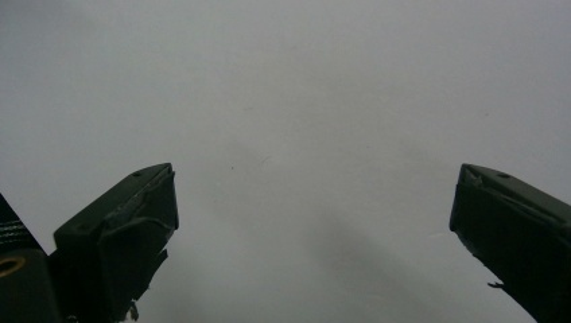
The estimated depth of the surface at (392, 61) from the camera is 7.6 inches.
In this photo, of the surface at (280, 67) and the surface at (334, 285), the more distant one is the surface at (280, 67).
As for the surface at (358, 24) and the surface at (124, 207), the farther away is the surface at (358, 24).
Relative to the camera, the surface at (511, 65) sits at a depth of 7.2 inches.
The distance between the lens and the surface at (252, 116) is 7.2 inches.
